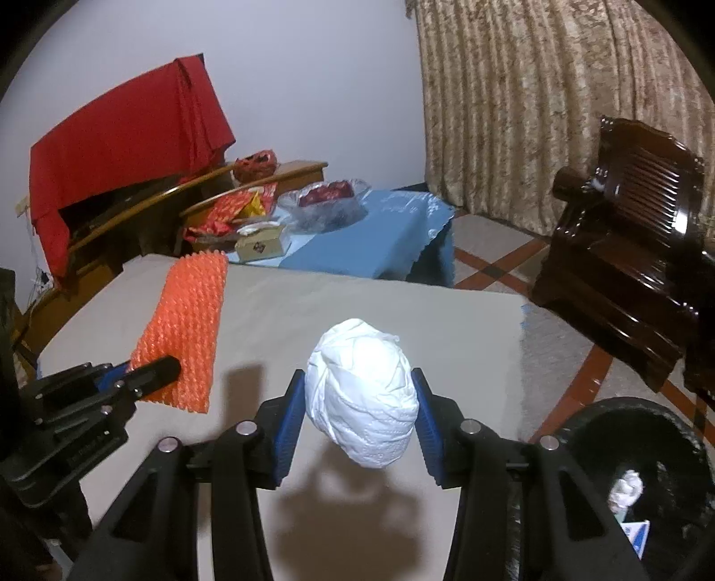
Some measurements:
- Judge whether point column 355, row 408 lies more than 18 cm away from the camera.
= no
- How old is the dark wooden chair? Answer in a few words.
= Can't tell from the photo.
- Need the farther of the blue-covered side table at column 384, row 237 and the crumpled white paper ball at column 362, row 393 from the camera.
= blue-covered side table
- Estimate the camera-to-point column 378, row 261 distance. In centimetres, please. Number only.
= 54.0
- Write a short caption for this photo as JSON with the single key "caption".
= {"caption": "Two robot arms at work over a pale tabletop in a room with patterned curtains"}
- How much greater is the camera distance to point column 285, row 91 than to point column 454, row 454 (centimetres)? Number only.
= 128.6
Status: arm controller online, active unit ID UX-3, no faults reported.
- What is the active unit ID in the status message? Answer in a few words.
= UX-3
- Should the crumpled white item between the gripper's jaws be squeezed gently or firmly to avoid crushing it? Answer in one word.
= Gently
